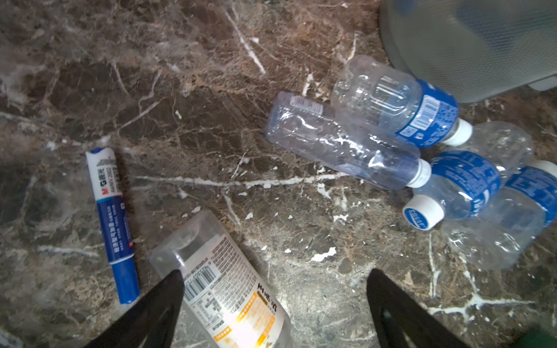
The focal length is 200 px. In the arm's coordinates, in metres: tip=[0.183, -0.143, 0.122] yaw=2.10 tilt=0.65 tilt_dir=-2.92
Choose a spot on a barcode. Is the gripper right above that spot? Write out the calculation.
Barcode: at (426, 114)
Going straight down, the gripper lands at: (246, 237)
Offset right in the image: about 0.174 m
Offset up in the image: about 0.115 m
Image right, in the arm's axes = (cos(yaw), sin(yaw)) = (cos(2.10), sin(2.10)) = (-0.505, 0.863)
Image up, in the arm's axes = (-sin(yaw), cos(yaw)) = (-0.863, -0.505)
Move = offset right * image right + offset up * image up = 0.174 * (-0.505, 0.863) + 0.115 * (-0.863, -0.505) = (-0.187, 0.092) m
Goal = tip + move = (0.183, -0.143) + (-0.187, 0.092) = (-0.004, -0.051) m
Distance to move = sqrt((-0.187)^2 + 0.092^2) = 0.208 m
Lined up (within 0.02 m)? 0.208 >= 0.02, so no
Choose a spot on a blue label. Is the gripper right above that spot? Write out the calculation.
Blue label: at (459, 166)
Going straight down, the gripper lands at: (246, 237)
Offset right in the image: about 0.214 m
Offset up in the image: about 0.067 m
Image right, in the arm's axes = (cos(yaw), sin(yaw)) = (cos(2.10), sin(2.10)) = (-0.505, 0.863)
Image up, in the arm's axes = (-sin(yaw), cos(yaw)) = (-0.863, -0.505)
Move = offset right * image right + offset up * image up = 0.214 * (-0.505, 0.863) + 0.067 * (-0.863, -0.505) = (-0.166, 0.151) m
Goal = tip + move = (0.183, -0.143) + (-0.166, 0.151) = (0.017, 0.008) m
Distance to move = sqrt((-0.166)^2 + 0.151^2) = 0.224 m
Lined up (within 0.02 m)? 0.224 >= 0.02, so no
